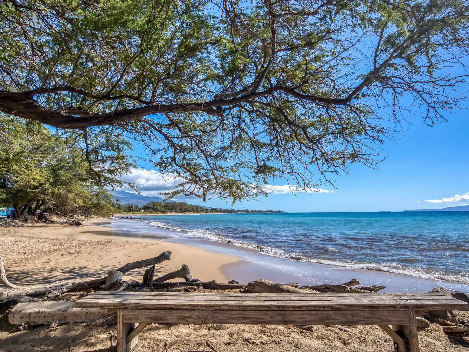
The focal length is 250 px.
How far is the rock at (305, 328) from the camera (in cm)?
304.0
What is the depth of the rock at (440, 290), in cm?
426.6
